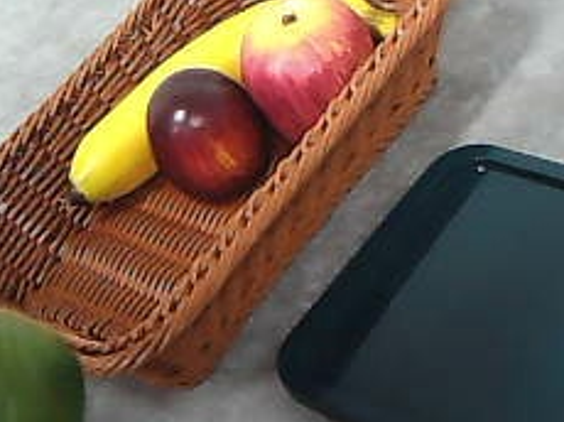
In this picture, how far from the camera is the banana (inches)? Just the number.

22.6

the red apple at (307, 40) how wide
Give it in inches. Just the number.

2.6

